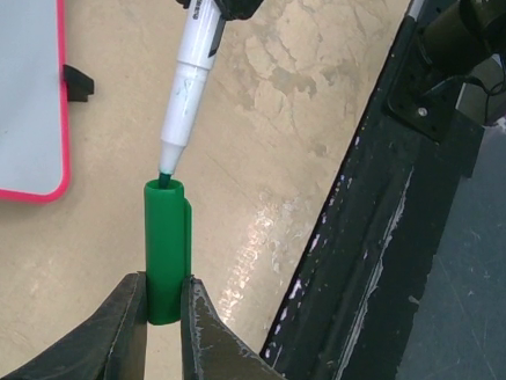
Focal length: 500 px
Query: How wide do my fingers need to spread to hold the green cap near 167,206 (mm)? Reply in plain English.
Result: 12 millimetres, roughly.
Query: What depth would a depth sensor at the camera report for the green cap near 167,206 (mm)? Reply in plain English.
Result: It's roughly 134 millimetres from the lens.
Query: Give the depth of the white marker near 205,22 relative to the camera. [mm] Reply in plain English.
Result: The depth is 122 millimetres.
